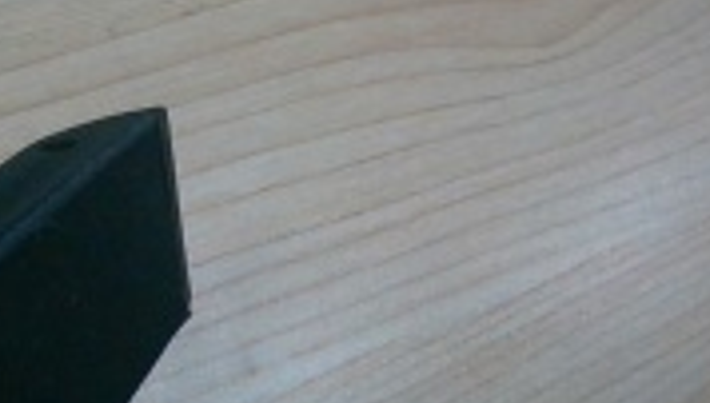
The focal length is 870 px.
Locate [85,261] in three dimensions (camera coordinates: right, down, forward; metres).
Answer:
(-0.022, 0.005, 0.079)

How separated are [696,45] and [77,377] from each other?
0.135 meters

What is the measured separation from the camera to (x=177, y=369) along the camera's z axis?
134mm

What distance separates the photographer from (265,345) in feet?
0.443

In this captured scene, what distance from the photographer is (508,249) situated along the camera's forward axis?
0.464 ft

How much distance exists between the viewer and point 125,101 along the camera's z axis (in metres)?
0.167

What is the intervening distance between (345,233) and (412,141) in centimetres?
2.2

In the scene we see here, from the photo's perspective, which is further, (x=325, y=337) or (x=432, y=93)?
(x=432, y=93)

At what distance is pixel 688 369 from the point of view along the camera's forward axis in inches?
4.96

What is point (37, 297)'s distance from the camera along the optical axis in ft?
0.239

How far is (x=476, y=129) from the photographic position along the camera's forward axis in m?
0.157

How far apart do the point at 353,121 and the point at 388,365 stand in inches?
1.92

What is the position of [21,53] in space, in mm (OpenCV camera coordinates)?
(-62, -28, 176)

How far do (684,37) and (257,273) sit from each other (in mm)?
97

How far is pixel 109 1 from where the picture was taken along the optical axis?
0.604 feet

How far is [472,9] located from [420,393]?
0.279 feet

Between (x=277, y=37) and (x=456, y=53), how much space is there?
36 millimetres

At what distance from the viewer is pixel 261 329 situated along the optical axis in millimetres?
137

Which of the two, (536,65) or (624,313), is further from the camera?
(536,65)

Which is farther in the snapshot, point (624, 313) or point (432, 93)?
point (432, 93)

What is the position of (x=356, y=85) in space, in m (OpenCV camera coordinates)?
(0.001, -0.022, 0.166)
